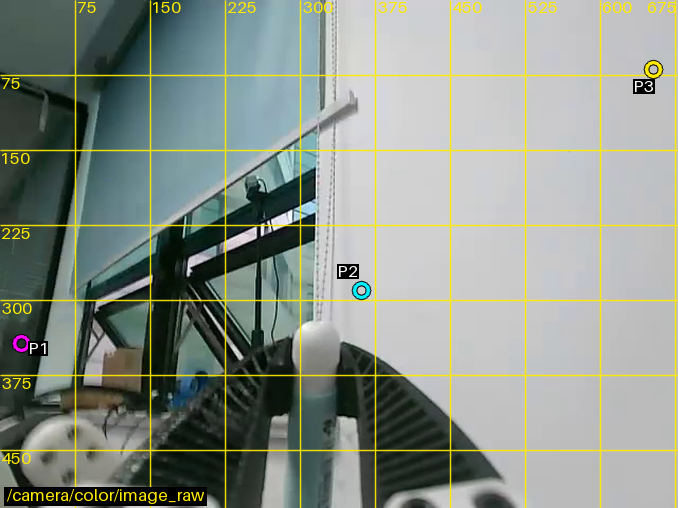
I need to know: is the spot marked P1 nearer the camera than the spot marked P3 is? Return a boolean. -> false
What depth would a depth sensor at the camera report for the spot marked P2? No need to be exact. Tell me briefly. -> About 739 mm from the camera.
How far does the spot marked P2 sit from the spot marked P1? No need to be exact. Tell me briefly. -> 2157 mm
